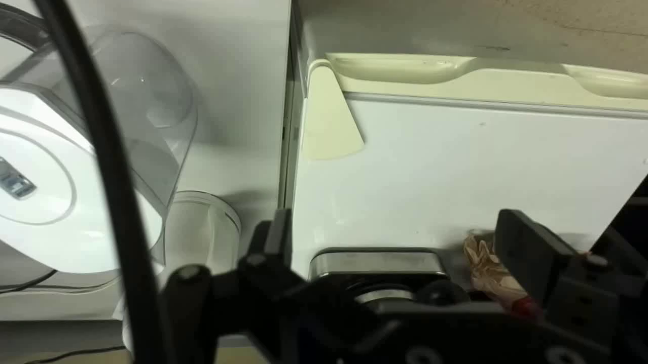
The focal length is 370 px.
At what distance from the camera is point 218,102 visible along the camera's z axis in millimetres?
551

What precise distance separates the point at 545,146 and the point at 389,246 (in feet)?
0.816

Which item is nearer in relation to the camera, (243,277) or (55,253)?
(243,277)

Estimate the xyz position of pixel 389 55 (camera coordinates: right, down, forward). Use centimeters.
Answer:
(7.1, -13.8, 40.5)

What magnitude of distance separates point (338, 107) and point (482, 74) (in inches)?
6.46

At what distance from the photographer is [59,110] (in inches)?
10.16

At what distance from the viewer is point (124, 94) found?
0.426 metres

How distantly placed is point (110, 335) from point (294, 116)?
683 millimetres

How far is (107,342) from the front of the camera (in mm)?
805

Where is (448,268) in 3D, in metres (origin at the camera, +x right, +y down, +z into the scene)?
(0.196, 0.135, 0.583)

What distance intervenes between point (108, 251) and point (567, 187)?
0.570 m

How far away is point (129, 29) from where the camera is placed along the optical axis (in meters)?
0.474

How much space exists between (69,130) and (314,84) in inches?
8.86

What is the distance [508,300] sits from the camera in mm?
555

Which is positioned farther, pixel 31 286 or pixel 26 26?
pixel 31 286

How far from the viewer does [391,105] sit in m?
0.425

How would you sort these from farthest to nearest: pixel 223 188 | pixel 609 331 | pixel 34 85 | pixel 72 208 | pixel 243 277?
pixel 223 188 → pixel 72 208 → pixel 34 85 → pixel 243 277 → pixel 609 331

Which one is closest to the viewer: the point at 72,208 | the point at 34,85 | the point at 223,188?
the point at 34,85

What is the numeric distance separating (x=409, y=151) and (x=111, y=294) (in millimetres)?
710

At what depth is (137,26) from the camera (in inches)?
18.63

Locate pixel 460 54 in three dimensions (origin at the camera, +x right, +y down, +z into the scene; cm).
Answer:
(16.3, -15.2, 44.4)

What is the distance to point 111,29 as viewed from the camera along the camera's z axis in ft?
1.560
